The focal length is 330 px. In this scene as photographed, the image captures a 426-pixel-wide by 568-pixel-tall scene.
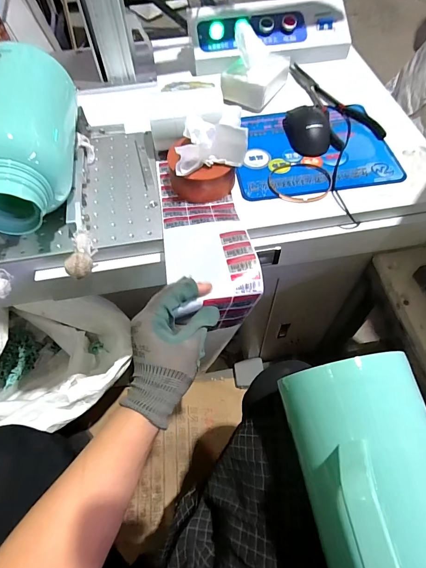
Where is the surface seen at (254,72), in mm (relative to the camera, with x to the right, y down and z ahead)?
(71, -361, 588)

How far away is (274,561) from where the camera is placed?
35.4 centimetres

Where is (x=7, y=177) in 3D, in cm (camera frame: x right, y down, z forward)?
(-23.6, -12.1, 39.0)

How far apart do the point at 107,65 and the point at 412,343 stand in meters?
0.729

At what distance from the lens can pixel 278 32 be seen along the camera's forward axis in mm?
679

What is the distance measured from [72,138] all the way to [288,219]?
0.330 m

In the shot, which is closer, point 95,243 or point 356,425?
point 356,425

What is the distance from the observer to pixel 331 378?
1.081 ft

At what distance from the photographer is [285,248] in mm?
504

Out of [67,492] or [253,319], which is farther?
[253,319]

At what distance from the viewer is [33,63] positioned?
1.490 ft

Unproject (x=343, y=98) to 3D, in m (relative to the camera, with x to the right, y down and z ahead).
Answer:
(0.240, -0.341, 0.631)

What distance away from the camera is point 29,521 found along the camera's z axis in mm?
284

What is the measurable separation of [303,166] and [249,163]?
0.282 ft

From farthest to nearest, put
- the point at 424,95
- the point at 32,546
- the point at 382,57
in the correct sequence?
the point at 382,57 → the point at 424,95 → the point at 32,546

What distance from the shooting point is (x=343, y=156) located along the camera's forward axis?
1.785ft

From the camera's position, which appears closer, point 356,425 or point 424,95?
point 356,425

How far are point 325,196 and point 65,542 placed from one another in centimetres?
50.9

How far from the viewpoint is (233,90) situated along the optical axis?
603mm

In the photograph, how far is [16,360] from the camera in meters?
1.037

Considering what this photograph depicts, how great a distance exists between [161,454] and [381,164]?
2.590 ft

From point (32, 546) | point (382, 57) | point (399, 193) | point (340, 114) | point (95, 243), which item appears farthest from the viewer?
point (382, 57)

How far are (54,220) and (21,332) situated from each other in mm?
728
